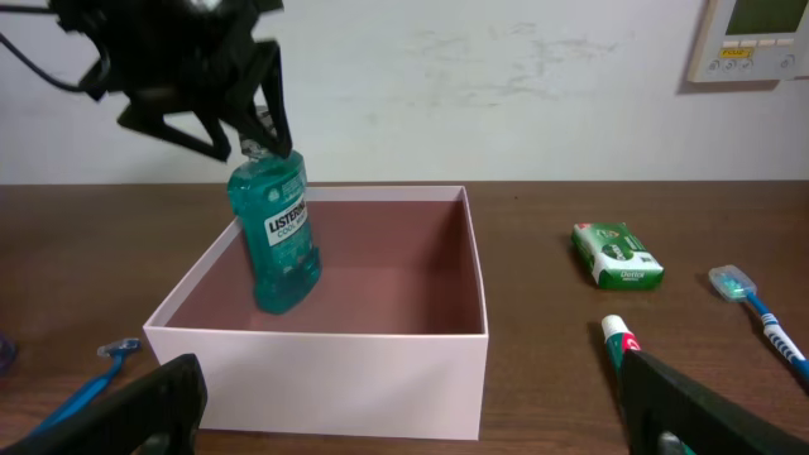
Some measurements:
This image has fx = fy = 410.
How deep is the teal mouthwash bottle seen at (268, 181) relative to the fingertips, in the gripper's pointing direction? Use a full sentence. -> The remaining forward travel before the fingers are even with the teal mouthwash bottle seen at (268, 181) is 22.7 cm.
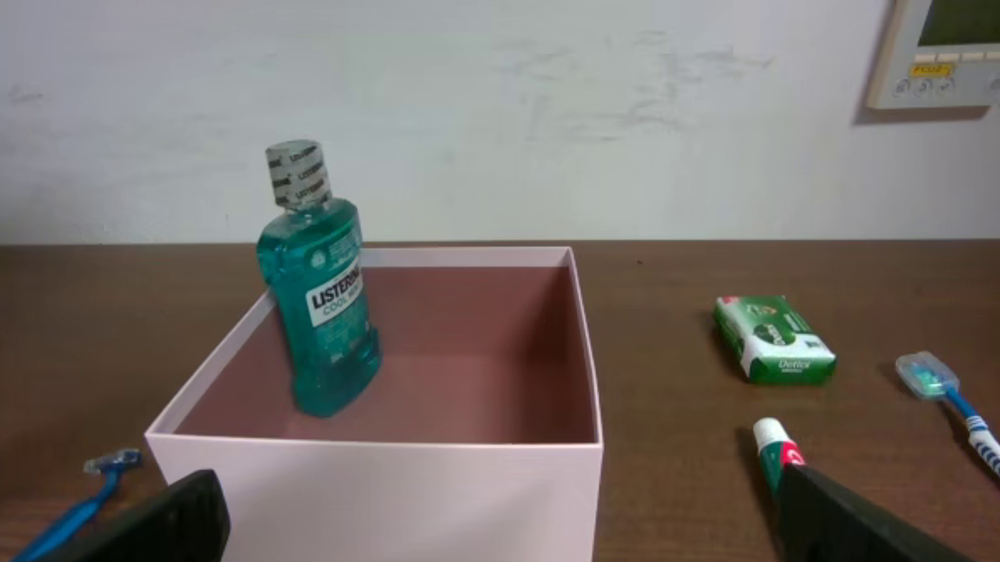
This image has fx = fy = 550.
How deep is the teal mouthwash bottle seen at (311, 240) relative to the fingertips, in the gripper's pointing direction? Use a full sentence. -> The remaining forward travel before the fingers are even with the teal mouthwash bottle seen at (311, 240) is 22.6 cm.
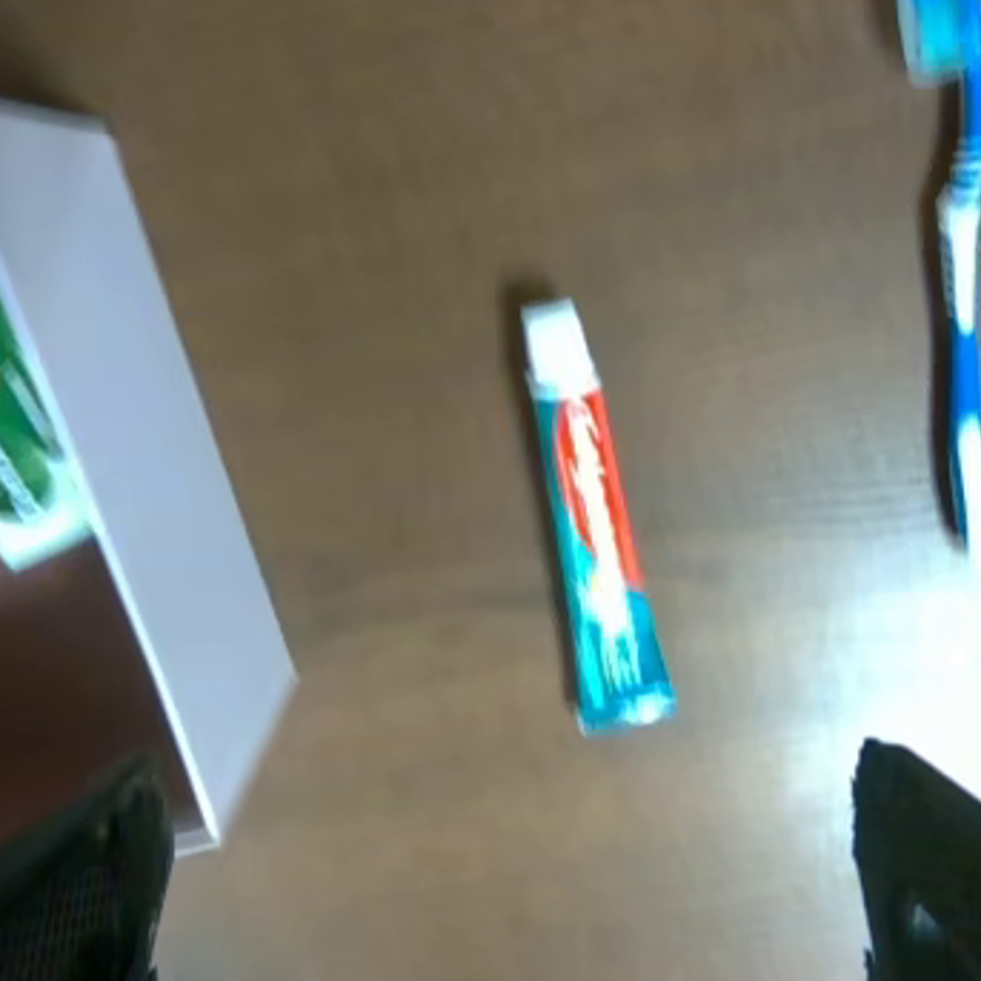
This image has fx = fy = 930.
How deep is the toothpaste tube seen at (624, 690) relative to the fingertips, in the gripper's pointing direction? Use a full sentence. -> The remaining forward travel before the fingers are even with the toothpaste tube seen at (624, 690) is 18.3 cm.
